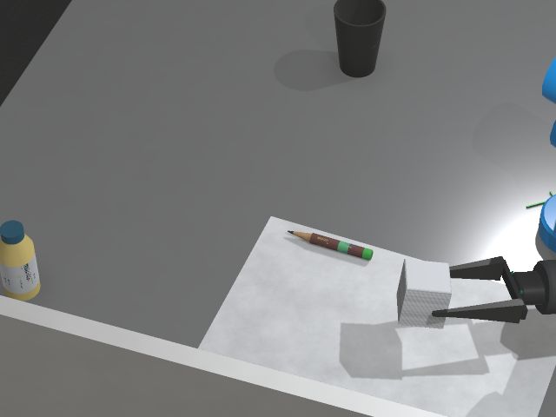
Q1. Along the viewing direction, how far away is the block at (423,293)? Report lengths in feet. Round it. Format: JSON
A1. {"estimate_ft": 6}

Q2. Along the viewing direction, how far away is the cup at (359,35)? Report lengths in feet. Round it. Format: JSON
A2. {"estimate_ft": 8}

Q3. Along the viewing direction, how far away is the marker at (335,245)? Report lengths in feet. Round it. Format: JSON
A3. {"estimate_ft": 7}

Q4. Along the viewing direction, how far away is the bottle at (17,262)? Report lengths in feet. Round it. Format: JSON
A4. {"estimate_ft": 7}

Q5. Along the viewing direction, how far away is point (473,256)? Report lengths in feet. Round it. Format: JSON
A5. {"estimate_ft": 7}

